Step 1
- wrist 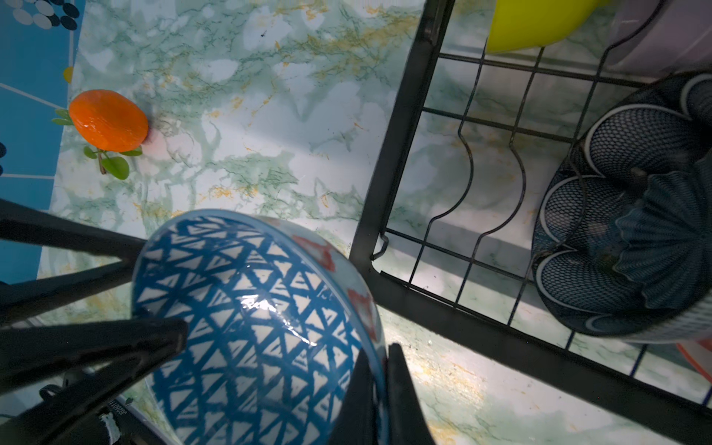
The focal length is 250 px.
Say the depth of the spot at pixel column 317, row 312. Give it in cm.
13.4 cm.
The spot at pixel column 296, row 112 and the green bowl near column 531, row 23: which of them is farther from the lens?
The spot at pixel column 296, row 112.
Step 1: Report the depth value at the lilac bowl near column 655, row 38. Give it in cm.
11.1 cm.
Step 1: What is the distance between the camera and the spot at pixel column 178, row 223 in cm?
9.3 cm.
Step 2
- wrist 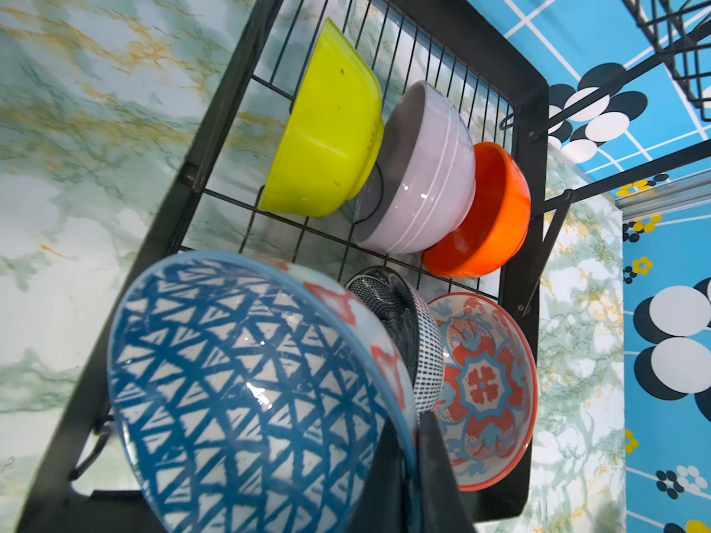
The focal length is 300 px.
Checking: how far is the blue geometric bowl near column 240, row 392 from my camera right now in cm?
14.9 cm.
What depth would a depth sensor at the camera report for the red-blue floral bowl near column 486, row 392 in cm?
22.9 cm.
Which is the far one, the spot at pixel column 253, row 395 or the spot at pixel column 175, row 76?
The spot at pixel column 175, row 76.
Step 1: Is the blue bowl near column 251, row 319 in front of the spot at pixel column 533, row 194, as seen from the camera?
Yes.
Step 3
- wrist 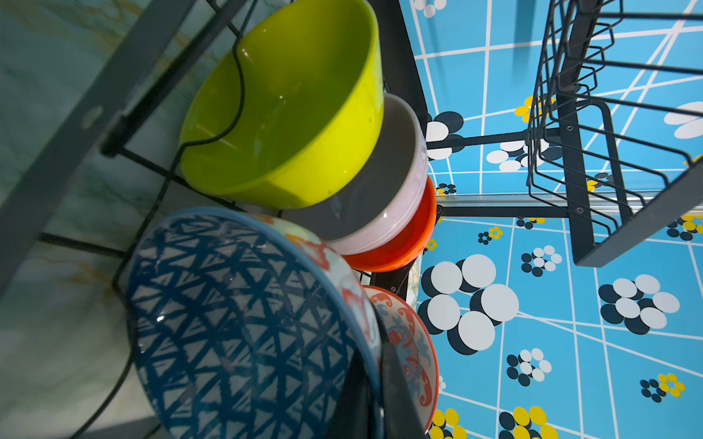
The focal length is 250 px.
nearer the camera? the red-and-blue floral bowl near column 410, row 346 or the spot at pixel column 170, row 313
The spot at pixel column 170, row 313.
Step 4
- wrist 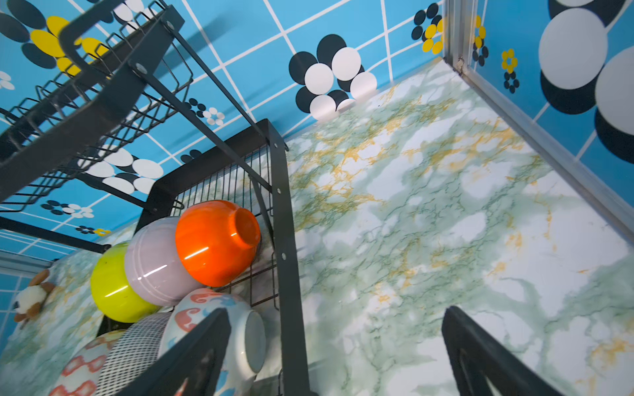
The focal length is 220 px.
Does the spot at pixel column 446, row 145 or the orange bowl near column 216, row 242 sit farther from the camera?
The spot at pixel column 446, row 145.
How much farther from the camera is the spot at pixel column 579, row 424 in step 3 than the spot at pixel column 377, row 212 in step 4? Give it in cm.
12.6 cm.
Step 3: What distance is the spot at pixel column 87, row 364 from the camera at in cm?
12.4 cm.
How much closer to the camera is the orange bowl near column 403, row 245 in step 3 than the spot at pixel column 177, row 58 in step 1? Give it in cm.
8.8 cm.
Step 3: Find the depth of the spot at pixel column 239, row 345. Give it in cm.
13.8 cm.
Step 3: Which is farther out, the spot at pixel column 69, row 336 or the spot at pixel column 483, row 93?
The spot at pixel column 483, row 93.
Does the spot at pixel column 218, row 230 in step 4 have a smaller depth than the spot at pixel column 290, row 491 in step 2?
No.
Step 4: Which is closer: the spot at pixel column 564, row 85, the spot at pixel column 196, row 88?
The spot at pixel column 564, row 85.
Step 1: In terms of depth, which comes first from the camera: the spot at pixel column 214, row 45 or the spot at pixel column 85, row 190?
The spot at pixel column 214, row 45.
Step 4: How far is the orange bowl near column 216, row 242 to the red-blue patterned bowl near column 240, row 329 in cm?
9.5 cm.
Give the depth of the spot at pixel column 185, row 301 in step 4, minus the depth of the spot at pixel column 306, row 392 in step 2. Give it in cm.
6.2 cm.
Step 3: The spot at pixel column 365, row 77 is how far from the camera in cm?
9.6 cm.
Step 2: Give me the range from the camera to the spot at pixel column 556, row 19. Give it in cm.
30.4 cm.
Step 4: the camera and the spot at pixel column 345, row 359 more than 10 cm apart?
Yes.
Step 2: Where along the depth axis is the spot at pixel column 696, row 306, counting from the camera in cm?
38.6 cm.
